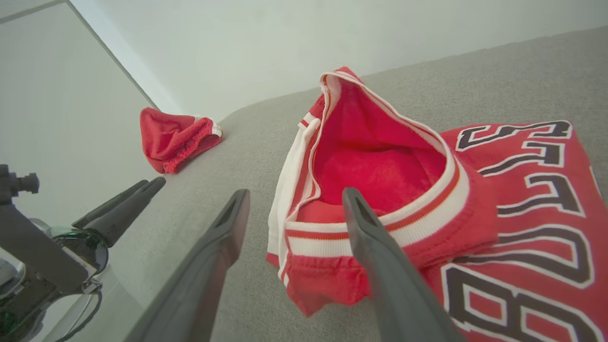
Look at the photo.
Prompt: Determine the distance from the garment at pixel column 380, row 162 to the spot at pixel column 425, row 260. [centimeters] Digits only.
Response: 9.5

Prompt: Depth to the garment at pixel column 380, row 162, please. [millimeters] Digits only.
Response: 188

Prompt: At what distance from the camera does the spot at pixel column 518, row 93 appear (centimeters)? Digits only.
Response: 20.8

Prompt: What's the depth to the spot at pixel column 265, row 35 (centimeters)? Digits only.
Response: 63.9

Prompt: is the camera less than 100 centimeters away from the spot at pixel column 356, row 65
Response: Yes.

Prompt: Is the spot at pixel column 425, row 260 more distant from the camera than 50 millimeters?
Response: Yes.

